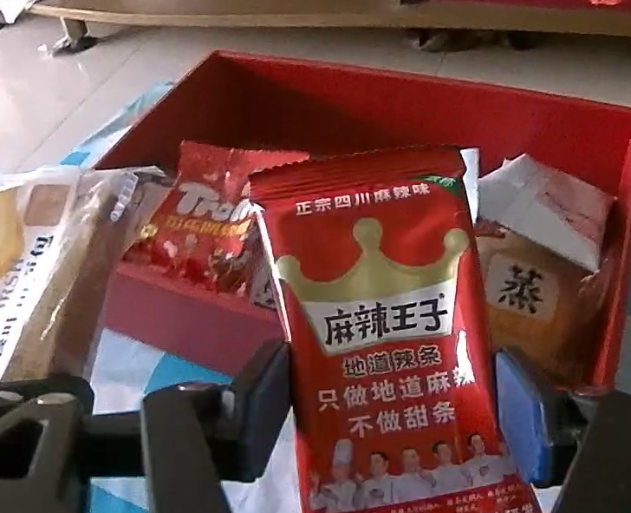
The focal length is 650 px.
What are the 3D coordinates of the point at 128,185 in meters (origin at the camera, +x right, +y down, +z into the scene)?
(-0.066, -0.024, 0.219)

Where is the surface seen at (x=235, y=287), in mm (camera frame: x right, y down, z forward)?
(-37, 15, 298)

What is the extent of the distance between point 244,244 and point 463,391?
0.599 ft

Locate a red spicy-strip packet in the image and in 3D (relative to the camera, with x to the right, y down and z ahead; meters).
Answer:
(384, 334), at (0.015, 0.018, 0.145)

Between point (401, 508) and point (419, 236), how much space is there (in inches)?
2.47

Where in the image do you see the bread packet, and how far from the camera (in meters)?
[11,273], 0.206 meters

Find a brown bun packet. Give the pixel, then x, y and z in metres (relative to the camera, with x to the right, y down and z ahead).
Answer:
(536, 299), at (0.090, 0.019, 0.254)

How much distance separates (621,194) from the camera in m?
0.308

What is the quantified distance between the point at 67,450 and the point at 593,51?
1.018 meters

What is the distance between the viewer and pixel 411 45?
988mm

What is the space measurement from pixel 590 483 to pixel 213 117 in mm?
389

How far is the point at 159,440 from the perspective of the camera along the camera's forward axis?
82 millimetres

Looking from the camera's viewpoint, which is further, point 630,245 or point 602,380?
point 630,245

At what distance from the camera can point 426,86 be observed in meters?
0.360

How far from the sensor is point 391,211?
15.4cm

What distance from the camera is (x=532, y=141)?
35.2 centimetres

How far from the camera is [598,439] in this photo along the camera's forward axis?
7.7 cm

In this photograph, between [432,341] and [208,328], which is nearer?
[432,341]

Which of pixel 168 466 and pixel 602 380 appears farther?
pixel 602 380

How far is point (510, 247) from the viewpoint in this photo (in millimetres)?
259

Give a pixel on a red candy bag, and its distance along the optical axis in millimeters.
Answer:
[202, 230], 318 millimeters
